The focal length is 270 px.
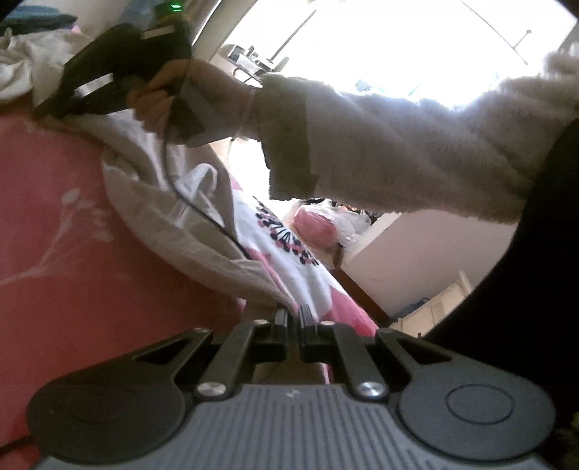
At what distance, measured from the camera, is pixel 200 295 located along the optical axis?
0.663 ft

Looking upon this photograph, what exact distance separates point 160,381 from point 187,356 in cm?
1.6

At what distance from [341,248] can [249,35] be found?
166.7 cm

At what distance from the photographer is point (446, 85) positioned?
6.791ft

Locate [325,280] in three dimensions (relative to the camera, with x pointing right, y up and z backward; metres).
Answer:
(0.041, -0.043, -0.350)

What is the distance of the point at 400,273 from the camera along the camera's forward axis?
52.36 inches

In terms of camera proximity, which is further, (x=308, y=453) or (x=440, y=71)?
(x=440, y=71)

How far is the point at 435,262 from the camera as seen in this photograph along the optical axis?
1.248m

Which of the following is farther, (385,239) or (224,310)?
(385,239)

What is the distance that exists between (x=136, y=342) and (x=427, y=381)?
162 millimetres

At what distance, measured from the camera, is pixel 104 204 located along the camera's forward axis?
189 millimetres

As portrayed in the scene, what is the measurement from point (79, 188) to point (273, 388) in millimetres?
231

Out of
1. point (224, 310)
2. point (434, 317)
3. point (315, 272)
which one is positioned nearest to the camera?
point (224, 310)

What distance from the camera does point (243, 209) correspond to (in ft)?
1.074

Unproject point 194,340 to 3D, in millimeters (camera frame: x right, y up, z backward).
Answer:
(-36, -33, -88)

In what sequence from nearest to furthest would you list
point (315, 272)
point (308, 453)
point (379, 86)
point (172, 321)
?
1. point (308, 453)
2. point (172, 321)
3. point (315, 272)
4. point (379, 86)

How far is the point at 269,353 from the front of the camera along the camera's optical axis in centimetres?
9.8

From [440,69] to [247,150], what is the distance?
83.84 inches

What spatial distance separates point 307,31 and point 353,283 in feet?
7.269

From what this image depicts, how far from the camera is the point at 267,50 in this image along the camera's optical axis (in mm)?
1839

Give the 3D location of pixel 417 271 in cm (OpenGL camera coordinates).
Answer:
(63.6, -12.7, -129.8)

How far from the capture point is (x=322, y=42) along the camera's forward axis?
213.9 cm

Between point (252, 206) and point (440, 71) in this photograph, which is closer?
point (252, 206)
